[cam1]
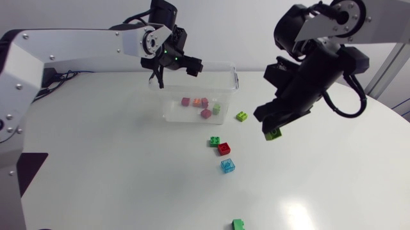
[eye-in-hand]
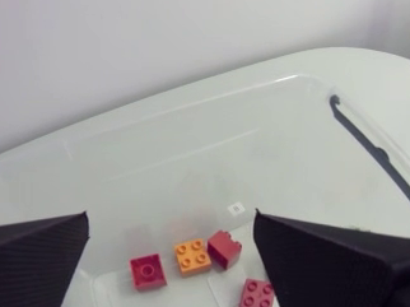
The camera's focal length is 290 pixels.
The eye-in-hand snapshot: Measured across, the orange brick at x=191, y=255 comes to 3.3 centimeters.
